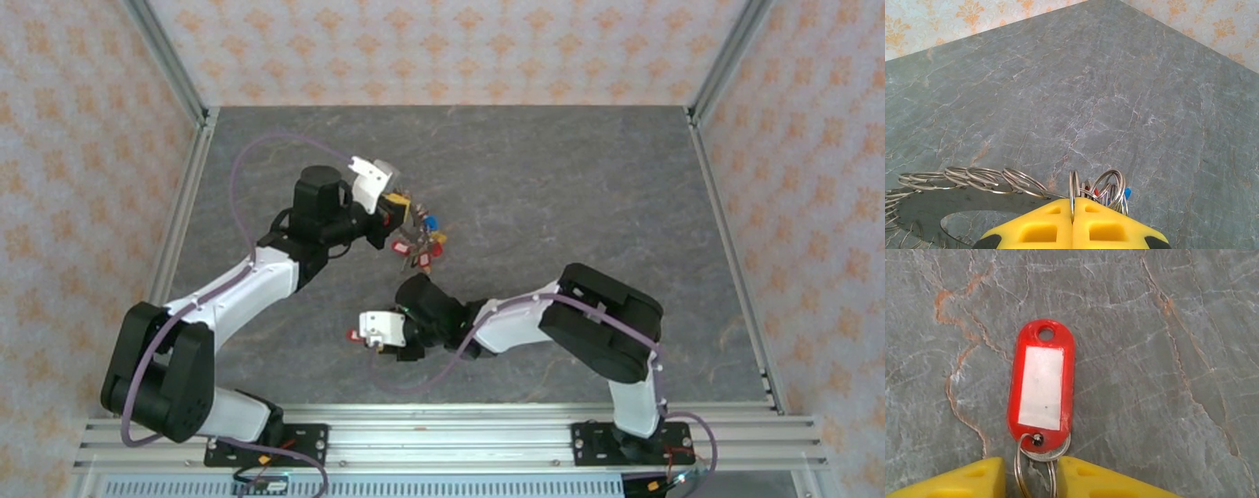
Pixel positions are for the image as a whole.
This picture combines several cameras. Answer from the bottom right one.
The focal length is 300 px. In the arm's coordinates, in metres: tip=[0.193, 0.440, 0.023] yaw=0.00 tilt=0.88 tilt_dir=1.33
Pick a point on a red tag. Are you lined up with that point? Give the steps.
Red tag: at (1042, 376)
Spot straight below the gripper: (1027, 472)
Error right in the image ≈ 0.004 m
Error up in the image ≈ 0.032 m
Image right, in the arm's axes = (cos(yaw), sin(yaw)) = (cos(0.00), sin(0.00)) = (1.000, 0.000)
Image up, in the arm's axes = (-sin(yaw), cos(yaw)) = (0.000, 1.000)
Move = error right · image right + error up · image up = 0.004 · (1.000, 0.000) + 0.032 · (0.000, 1.000) = (0.004, 0.032) m
New position = tip + move = (0.193, 0.440) + (0.004, 0.032) = (0.197, 0.472) m
Distance to move = √(0.004² + 0.032²) = 0.032 m
Lined up (within 0.02 m)? 0.032 ≥ 0.02, so no
